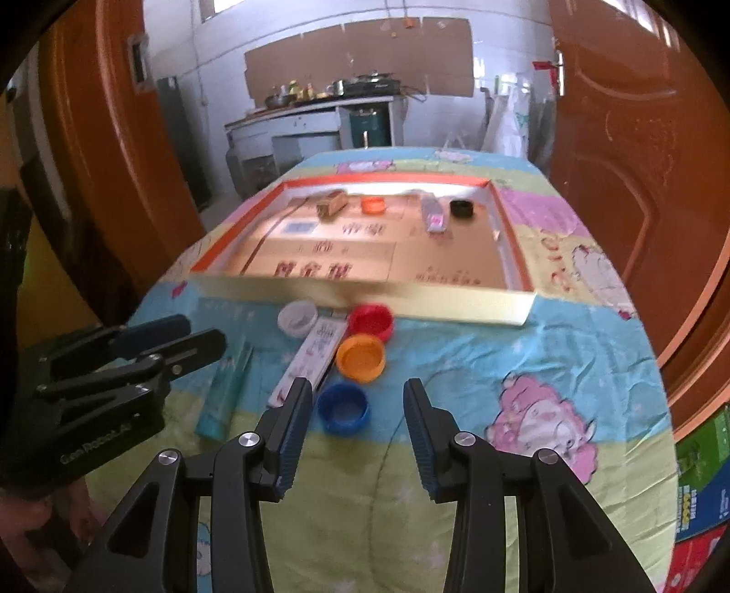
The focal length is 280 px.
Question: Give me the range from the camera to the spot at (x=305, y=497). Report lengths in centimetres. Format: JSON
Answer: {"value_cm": 12.5}

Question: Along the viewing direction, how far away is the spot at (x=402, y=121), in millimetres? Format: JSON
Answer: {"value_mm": 1616}

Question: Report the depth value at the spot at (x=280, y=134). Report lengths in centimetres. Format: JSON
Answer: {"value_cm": 153.7}

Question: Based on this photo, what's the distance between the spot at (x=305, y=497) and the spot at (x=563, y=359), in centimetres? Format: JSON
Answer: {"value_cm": 18.8}

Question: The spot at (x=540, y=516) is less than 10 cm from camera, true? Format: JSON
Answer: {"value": true}

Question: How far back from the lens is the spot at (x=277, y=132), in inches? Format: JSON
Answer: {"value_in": 60.2}

